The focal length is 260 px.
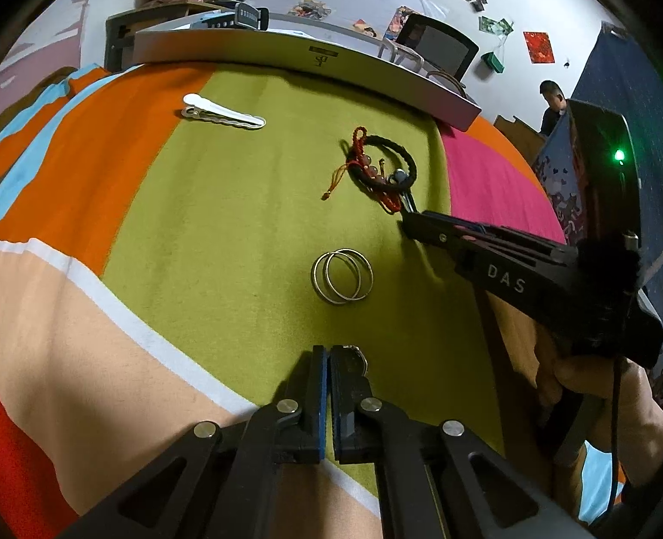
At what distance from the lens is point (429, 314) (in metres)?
0.14

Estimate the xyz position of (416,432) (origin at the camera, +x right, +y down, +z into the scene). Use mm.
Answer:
(25, 48, 64)

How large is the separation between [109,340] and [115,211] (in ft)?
0.18

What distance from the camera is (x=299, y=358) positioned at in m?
0.11

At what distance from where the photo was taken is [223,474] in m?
0.05

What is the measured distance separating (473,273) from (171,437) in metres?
0.13

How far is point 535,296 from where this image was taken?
0.257ft

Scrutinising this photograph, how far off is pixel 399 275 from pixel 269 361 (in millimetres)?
89

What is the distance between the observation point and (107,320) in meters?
0.06

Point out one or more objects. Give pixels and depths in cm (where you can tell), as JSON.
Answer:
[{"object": "cloth", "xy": [227, 244], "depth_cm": 10.5}, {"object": "white hair clip", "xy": [221, 116], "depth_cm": 12.9}, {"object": "small silver ring", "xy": [357, 357]}]

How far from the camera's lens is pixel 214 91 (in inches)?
5.58

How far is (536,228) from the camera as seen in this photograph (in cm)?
25.1

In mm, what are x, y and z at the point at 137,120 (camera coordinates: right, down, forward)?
(-123, -99, 115)

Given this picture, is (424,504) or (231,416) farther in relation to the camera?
(231,416)

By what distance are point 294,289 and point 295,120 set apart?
4.68 inches

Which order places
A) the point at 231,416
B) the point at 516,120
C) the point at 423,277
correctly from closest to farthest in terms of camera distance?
1. the point at 231,416
2. the point at 423,277
3. the point at 516,120

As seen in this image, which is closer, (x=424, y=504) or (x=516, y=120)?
(x=424, y=504)

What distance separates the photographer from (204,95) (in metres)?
0.14
